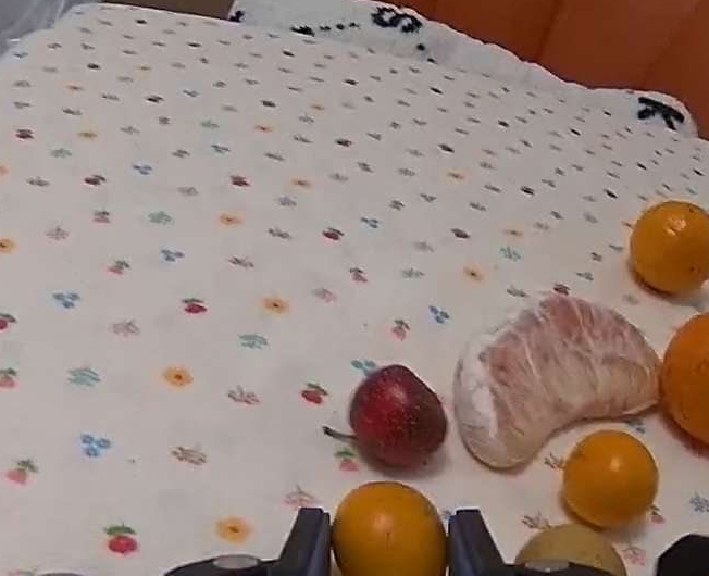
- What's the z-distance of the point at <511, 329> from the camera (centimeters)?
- 23.3 cm
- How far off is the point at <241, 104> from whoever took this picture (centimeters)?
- 37.4 cm
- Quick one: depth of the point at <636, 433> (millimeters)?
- 241 mm
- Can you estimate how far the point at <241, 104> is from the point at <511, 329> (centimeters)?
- 19.9 cm
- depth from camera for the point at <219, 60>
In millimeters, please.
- 419 mm
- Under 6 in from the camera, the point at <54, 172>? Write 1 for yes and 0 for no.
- 0
